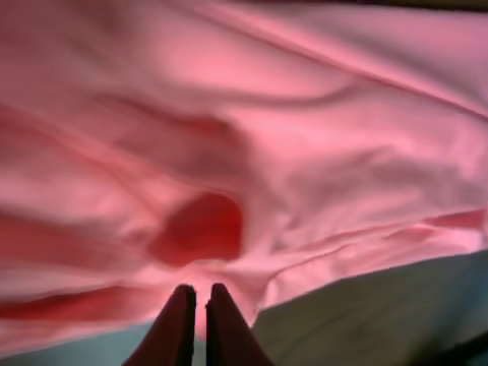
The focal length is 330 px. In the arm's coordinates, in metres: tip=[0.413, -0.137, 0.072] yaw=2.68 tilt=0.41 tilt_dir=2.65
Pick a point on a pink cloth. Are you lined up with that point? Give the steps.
Pink cloth: at (131, 147)
Spot straight below the gripper: (130, 186)
Error right in the image ≈ 0.003 m
Error up in the image ≈ 0.018 m
Image right, in the arm's axes = (cos(yaw), sin(yaw)) = (cos(2.68), sin(2.68)) = (-0.895, 0.445)
Image up, in the arm's axes = (-sin(yaw), cos(yaw)) = (-0.445, -0.895)
Move = error right · image right + error up · image up = 0.003 · (-0.895, 0.445) + 0.018 · (-0.445, -0.895) = (-0.011, -0.015) m
New position = tip + move = (0.413, -0.137) + (-0.011, -0.015) = (0.402, -0.152) m
Distance to move = √((-0.011)² + (-0.015)²) = 0.019 m
Lined up (within 0.02 m)? 0.019 < 0.02, so yes
